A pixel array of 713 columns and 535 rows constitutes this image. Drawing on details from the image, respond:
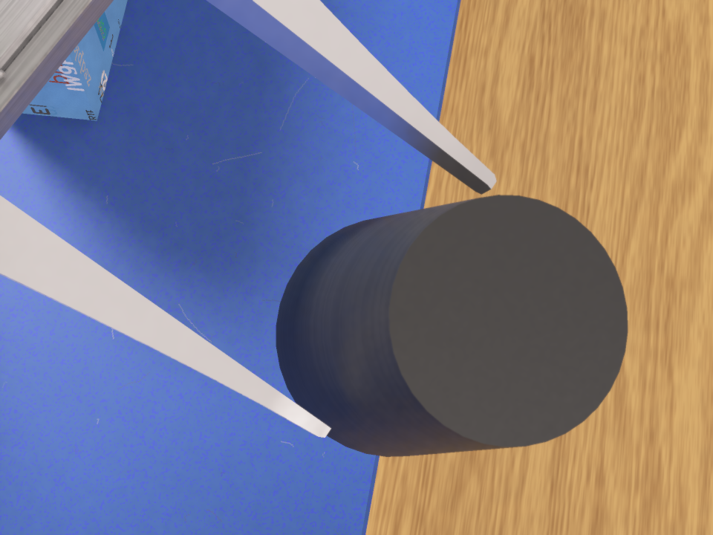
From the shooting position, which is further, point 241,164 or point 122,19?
point 122,19

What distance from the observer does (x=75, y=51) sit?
501 mm

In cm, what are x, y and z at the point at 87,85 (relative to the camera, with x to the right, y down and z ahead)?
(-15.0, -10.2, 52.6)

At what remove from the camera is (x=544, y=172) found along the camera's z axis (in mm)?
1637

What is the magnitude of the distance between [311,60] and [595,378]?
121 mm

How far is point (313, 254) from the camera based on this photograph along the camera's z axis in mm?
313

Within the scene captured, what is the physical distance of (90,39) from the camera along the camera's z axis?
523mm

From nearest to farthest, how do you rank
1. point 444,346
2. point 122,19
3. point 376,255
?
point 444,346 < point 376,255 < point 122,19

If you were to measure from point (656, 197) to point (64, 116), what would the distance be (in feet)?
4.183

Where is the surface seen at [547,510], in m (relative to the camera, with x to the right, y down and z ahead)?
(0.284, 0.362, 1.401)

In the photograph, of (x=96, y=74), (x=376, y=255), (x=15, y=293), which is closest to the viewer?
(x=376, y=255)

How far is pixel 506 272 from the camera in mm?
217

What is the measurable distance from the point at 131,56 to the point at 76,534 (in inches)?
11.05

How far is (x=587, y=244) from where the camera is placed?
22.2cm

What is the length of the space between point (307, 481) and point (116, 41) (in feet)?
0.957

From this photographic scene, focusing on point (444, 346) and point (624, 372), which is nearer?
point (444, 346)

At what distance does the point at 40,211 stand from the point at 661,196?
1.305 metres

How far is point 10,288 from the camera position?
0.506 metres

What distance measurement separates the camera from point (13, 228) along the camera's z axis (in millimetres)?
239

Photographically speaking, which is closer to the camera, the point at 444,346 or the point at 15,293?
the point at 444,346

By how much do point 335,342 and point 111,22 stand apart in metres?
0.376

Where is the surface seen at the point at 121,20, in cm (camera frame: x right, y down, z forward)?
(-14.4, -15.1, 57.7)

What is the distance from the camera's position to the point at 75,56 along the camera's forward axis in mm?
502
